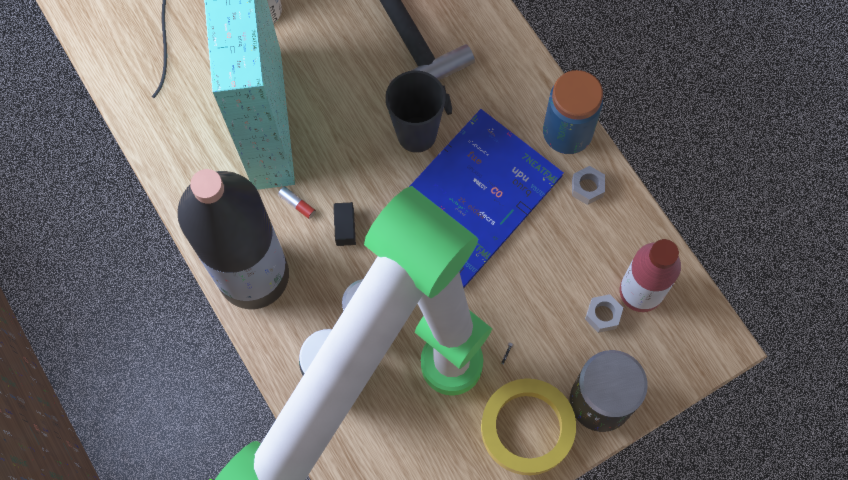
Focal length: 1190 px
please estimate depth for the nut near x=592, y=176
about 1.47 m

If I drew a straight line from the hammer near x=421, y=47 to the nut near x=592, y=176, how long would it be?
about 0.27 m

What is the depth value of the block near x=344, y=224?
about 1.44 m

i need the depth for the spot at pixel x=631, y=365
about 1.29 m

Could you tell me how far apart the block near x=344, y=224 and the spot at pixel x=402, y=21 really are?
about 0.28 m

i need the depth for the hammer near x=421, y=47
about 1.51 m

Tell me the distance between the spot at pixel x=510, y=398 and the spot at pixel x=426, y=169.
about 0.30 m

